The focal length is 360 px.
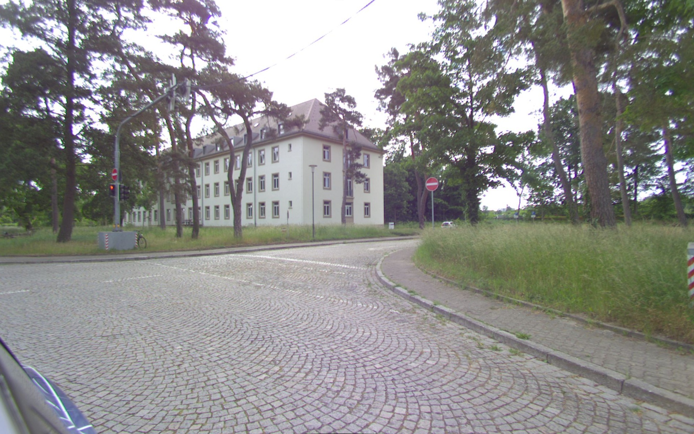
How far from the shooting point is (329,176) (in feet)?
153

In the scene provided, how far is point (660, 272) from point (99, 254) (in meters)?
20.4

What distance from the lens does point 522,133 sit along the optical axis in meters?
16.5

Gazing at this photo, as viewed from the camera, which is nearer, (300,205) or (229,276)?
(229,276)

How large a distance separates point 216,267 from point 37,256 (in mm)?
10789

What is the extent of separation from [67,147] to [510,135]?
80.6 feet

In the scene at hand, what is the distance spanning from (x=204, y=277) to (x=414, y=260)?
713cm

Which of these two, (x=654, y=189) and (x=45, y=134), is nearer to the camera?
(x=45, y=134)

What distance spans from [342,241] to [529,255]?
1991 centimetres

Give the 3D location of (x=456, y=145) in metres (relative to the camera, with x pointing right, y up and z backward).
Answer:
(5.39, 3.21, -16.88)

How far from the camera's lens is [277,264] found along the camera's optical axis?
1322 centimetres

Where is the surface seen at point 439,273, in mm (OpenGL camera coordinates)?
(2553, -1455, -9373)

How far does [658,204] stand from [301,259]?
8648cm

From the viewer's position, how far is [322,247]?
2104cm

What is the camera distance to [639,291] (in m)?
4.84

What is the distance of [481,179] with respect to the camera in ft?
60.7

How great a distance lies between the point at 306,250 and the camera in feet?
62.5

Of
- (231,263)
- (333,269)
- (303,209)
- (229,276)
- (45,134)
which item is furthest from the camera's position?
(303,209)

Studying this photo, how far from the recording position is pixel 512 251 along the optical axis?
309 inches

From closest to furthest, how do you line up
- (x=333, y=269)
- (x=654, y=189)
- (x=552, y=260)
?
(x=552, y=260), (x=333, y=269), (x=654, y=189)

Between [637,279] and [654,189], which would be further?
[654,189]

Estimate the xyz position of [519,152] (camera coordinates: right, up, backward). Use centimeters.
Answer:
(843, 289, -1703)

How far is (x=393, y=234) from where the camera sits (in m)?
34.3
